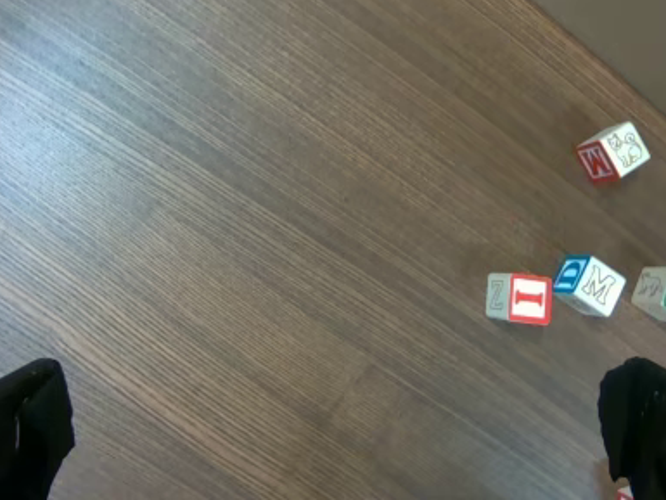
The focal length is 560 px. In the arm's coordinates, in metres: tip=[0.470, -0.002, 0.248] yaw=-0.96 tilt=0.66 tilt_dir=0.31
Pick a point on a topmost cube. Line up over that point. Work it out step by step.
Topmost cube: at (611, 153)
Spot straight below the gripper: (249, 312)
Gap right in the picture: about 0.238 m
Gap up in the picture: about 0.108 m
Picture right, in the arm's axes = (cos(yaw), sin(yaw)) = (cos(-0.96), sin(-0.96)) = (0.574, -0.819)
Picture up, in the arm's axes = (-sin(yaw), cos(yaw)) = (0.819, 0.574)
Move = gap right * picture right + gap up * picture up = 0.238 * (0.574, -0.819) + 0.108 * (0.819, 0.574) = (0.225, -0.133) m
New position = tip + move = (0.470, -0.002) + (0.225, -0.133) = (0.695, -0.135) m
Length of the move = sqrt(0.225^2 + (-0.133)^2) = 0.261 m
Lined up before moving (within 0.02 m)? 0.261 >= 0.02, so no
